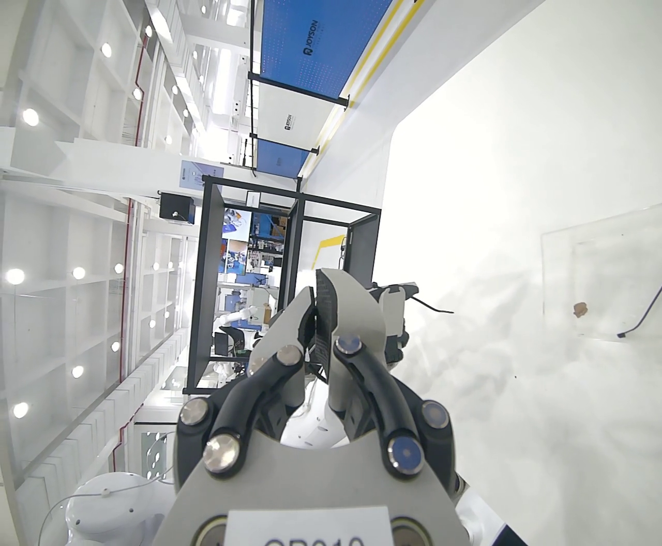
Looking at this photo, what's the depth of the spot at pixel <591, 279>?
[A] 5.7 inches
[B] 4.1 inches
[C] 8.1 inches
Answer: C
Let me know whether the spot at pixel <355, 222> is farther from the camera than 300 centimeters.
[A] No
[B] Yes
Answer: A
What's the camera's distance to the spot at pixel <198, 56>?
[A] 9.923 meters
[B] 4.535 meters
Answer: B
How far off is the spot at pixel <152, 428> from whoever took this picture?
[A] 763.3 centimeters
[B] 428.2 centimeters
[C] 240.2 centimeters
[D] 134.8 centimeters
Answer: B
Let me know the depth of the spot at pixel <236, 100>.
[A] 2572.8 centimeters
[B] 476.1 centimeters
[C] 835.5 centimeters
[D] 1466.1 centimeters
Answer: B
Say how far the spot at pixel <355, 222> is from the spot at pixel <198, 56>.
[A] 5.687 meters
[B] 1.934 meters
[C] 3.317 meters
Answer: A
